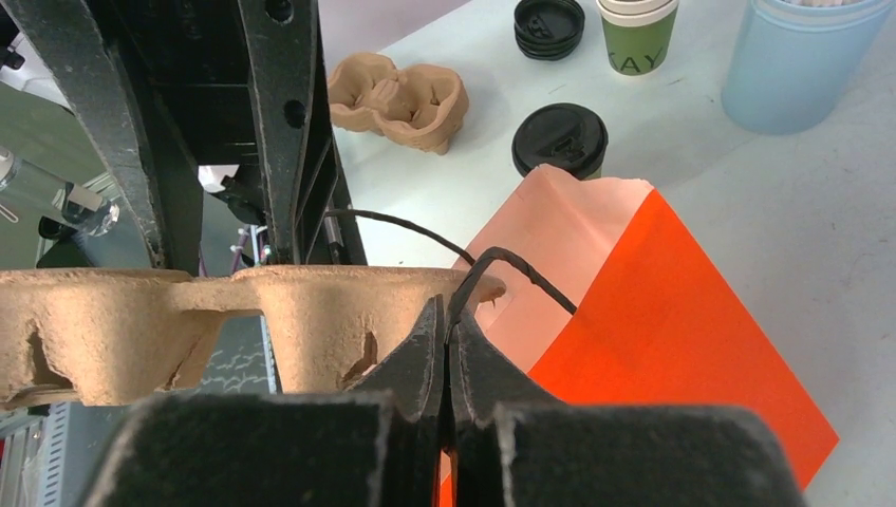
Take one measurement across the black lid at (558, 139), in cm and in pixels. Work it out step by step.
Physical size ≈ 8.7 cm
Edge pixels: (513, 137), (607, 143)
Apparent size = √((607 - 513)² + (143 - 137)²) = 94 px
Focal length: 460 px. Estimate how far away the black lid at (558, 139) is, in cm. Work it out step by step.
Depth = focal length × physical size / apparent size = 460 × 8.7 / 94 = 42.6 cm
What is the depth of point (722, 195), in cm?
47.2
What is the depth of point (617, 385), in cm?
21.8
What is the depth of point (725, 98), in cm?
50.0
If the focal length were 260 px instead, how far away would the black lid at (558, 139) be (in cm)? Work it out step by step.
Depth = focal length × physical size / apparent size = 260 × 8.7 / 94 = 24.1 cm
